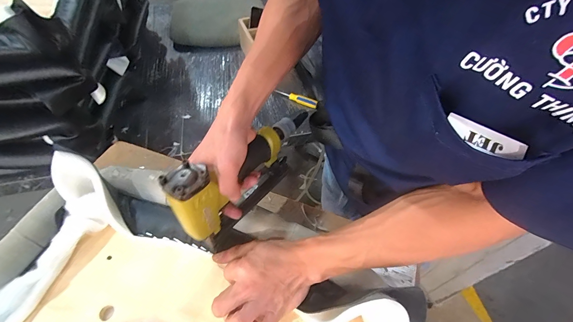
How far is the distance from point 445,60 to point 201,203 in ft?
0.879

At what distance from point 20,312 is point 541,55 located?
0.576m

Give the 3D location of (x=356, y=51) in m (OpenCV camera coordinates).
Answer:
(0.065, -0.102, 0.271)

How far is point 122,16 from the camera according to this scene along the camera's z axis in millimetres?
974

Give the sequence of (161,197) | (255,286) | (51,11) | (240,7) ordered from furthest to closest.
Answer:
(240,7) > (51,11) > (161,197) > (255,286)

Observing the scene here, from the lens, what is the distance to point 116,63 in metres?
0.951

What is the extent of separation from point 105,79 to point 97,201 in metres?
0.611

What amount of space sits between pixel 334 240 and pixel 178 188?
192mm

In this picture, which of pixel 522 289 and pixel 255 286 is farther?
pixel 522 289

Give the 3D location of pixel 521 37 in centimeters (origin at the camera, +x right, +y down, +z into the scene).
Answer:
(12.8, -6.7, 15.8)

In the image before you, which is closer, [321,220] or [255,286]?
[255,286]

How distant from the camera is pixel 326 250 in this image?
35.7 centimetres

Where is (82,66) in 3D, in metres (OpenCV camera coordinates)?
(-0.468, -0.218, 0.667)

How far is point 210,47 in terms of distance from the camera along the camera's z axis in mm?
1350

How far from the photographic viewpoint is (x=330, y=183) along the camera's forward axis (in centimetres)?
62.8

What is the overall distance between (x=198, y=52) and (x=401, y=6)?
4.233 feet

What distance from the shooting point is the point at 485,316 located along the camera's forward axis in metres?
1.410

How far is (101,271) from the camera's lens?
16.12 inches

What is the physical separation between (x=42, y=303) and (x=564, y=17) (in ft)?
1.881

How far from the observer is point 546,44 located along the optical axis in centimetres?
15.4

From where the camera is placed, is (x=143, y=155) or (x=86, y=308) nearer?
(x=86, y=308)

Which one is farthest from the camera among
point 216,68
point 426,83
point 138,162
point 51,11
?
point 216,68

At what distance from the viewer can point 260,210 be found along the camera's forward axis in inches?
17.54
